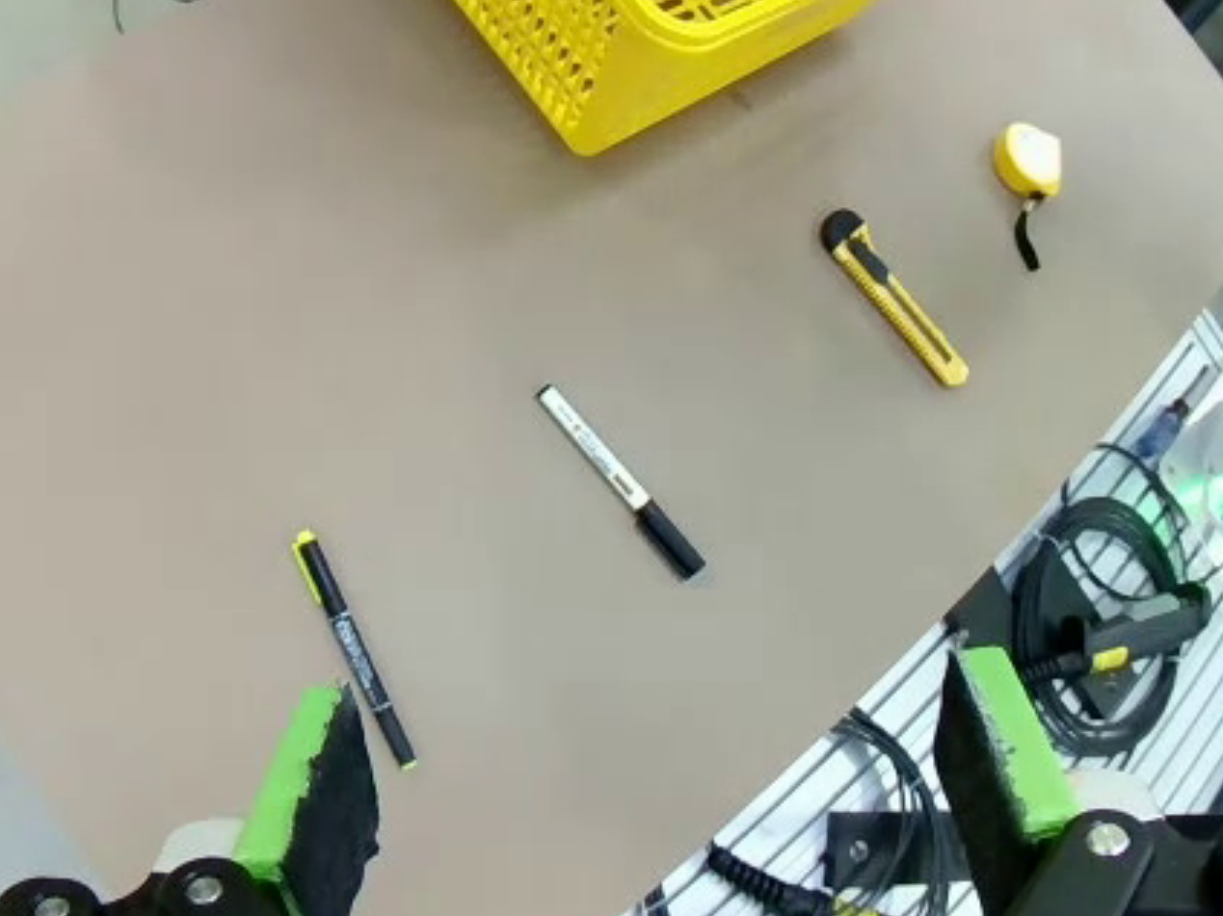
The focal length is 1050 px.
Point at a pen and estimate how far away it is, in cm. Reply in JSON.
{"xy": [651, 518], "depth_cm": 58.8}
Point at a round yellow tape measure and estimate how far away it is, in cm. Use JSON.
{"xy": [1024, 154], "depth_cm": 75.6}
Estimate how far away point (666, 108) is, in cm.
63.6
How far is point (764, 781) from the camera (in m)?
0.57
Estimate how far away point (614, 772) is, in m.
0.54
